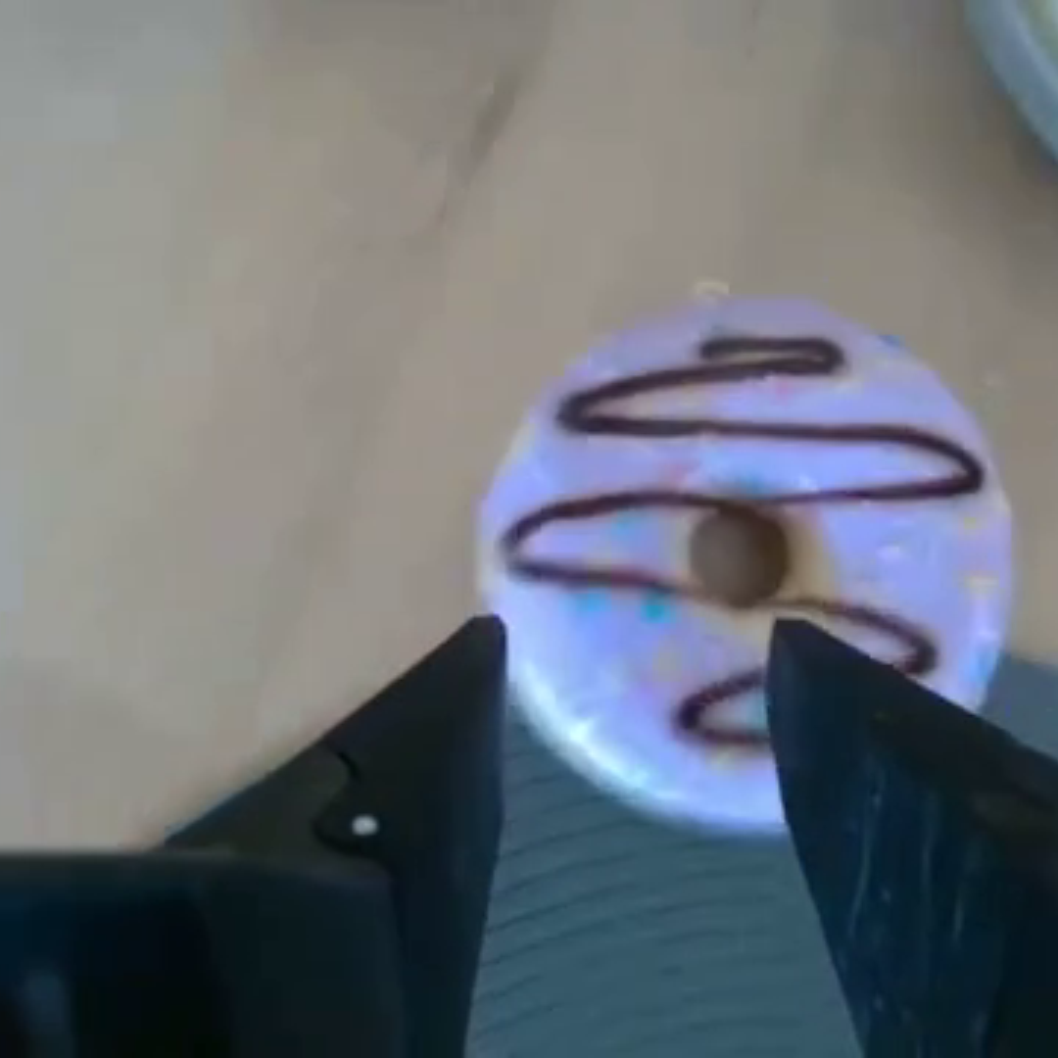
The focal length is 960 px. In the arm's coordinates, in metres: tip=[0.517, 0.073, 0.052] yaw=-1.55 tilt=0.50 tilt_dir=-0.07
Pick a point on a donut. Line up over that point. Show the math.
Donut: at (747, 480)
Where the gripper would land: (583, 681)
Error right in the picture: about 0.026 m
Error up in the picture: about 0.032 m
Picture right, in the arm's axes = (cos(yaw), sin(yaw)) = (cos(-1.55), sin(-1.55)) = (0.021, -1.000)
Picture up, in the arm's axes = (-sin(yaw), cos(yaw)) = (1.000, 0.021)
Move = error right * picture right + error up * picture up = 0.026 * (0.021, -1.000) + 0.032 * (1.000, 0.021) = (0.033, -0.025) m
Target = tip + move = (0.517, 0.073) + (0.033, -0.025) = (0.550, 0.048) m
Distance to move = sqrt(0.033^2 + (-0.025)^2) = 0.041 m
Lined up before moving (within 0.02 m)? 0.041 >= 0.02, so no
